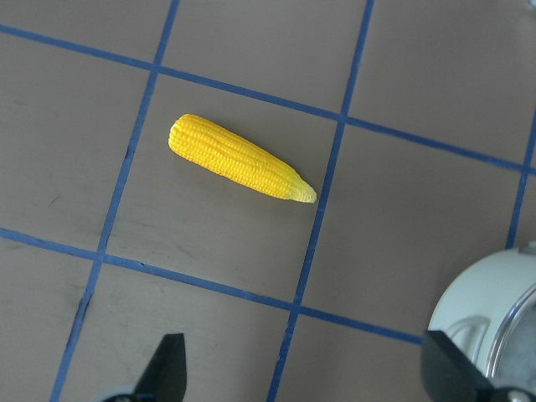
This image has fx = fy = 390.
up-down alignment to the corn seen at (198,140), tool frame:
Up: 9.7 centimetres.
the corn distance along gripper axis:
28.0 centimetres.
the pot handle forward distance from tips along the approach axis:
19.6 centimetres.
